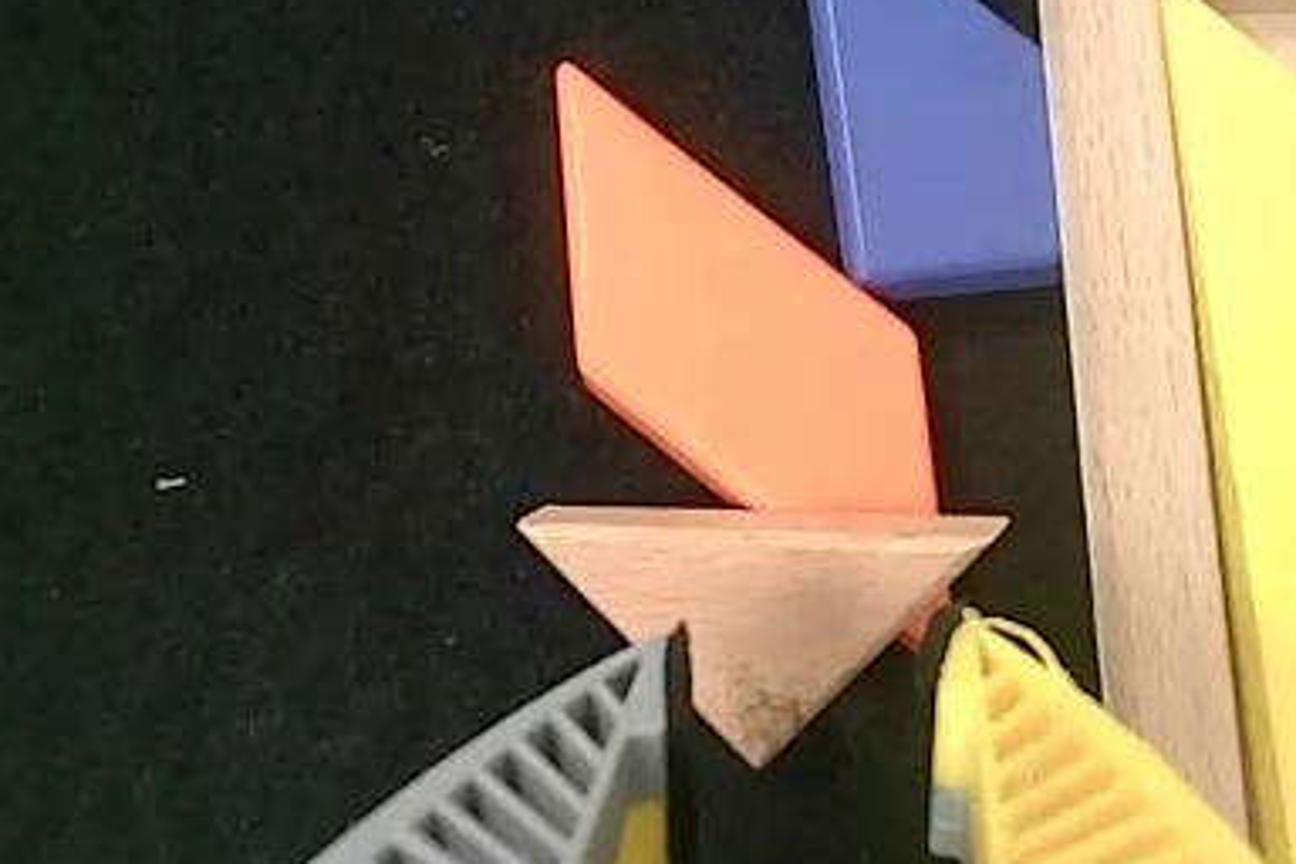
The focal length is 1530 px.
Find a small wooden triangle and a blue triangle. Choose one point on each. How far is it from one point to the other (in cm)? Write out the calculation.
Small wooden triangle: at (764, 585), depth ≈ 14.6 cm
Blue triangle: at (923, 113), depth ≈ 16.5 cm
Difference in the image plane ≈ 5.2 cm
Depth difference = 16.5 - 14.6 = 1.9 cm
Straight-line distance = sqrt(difference in the image plane^2 + depth difference^2) = sqrt(5.2^2 + 1.9^2) = 5.5 cm
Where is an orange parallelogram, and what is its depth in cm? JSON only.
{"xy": [740, 332], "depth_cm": 15.8}
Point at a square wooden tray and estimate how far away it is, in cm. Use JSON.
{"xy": [1108, 332], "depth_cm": 15.7}
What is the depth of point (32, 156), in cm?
17.0
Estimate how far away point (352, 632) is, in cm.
15.7
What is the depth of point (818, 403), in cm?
15.6
